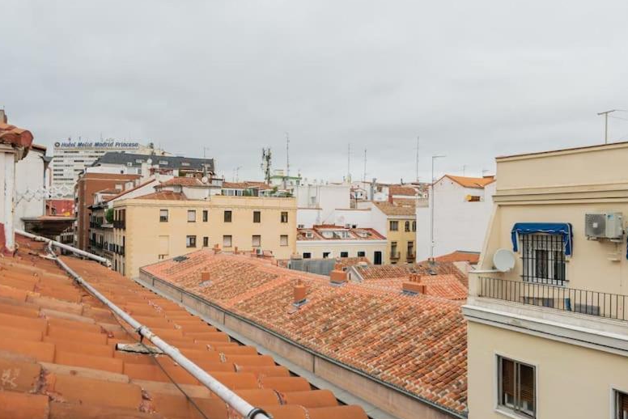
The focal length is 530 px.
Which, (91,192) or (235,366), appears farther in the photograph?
(91,192)

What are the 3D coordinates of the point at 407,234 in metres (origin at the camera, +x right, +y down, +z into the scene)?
(10.21, 2.80, 57.10)

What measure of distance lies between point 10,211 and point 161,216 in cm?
3671

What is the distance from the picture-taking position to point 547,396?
31.5 ft

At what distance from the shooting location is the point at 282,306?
19723 mm

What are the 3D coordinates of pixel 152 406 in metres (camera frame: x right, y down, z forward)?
(-1.01, 1.24, 3.31)

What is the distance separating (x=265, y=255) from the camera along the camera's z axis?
43.1 meters

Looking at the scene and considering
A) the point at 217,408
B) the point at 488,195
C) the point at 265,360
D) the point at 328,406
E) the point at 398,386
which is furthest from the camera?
the point at 488,195

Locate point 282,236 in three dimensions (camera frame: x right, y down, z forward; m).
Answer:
(-2.87, 2.53, 48.87)

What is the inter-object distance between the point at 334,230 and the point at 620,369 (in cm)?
4528

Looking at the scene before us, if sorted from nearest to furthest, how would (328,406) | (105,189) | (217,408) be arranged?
(217,408) < (328,406) < (105,189)

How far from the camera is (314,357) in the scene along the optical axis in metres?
15.3

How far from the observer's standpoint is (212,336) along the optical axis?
21.9 ft

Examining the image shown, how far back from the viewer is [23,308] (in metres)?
4.35

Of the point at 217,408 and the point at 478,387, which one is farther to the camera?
the point at 478,387

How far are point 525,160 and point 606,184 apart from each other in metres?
1.97

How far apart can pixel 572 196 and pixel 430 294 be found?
1203 centimetres

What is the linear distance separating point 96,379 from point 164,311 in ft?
14.9

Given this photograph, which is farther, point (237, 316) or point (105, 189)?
point (105, 189)

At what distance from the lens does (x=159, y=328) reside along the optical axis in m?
5.85

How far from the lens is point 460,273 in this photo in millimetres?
31691

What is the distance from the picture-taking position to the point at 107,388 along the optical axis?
3235mm

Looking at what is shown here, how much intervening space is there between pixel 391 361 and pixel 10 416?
11.6 metres
